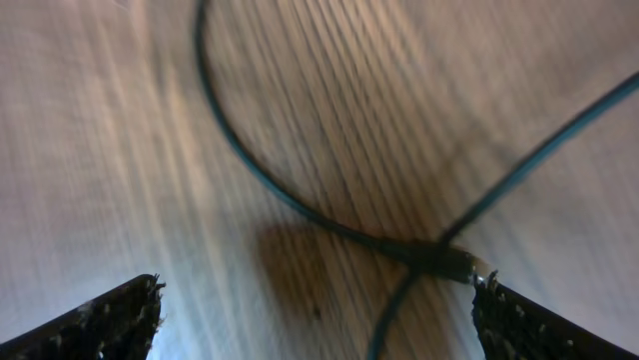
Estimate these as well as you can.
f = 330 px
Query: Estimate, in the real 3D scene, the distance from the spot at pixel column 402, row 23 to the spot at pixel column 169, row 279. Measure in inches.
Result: 5.8
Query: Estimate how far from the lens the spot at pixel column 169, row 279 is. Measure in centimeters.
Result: 13.4
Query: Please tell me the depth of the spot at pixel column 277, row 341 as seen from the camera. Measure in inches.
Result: 5.1
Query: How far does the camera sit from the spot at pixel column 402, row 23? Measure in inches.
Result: 5.5
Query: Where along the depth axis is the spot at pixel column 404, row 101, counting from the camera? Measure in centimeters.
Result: 13.6
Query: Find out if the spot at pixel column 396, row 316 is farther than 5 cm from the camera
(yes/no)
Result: Yes
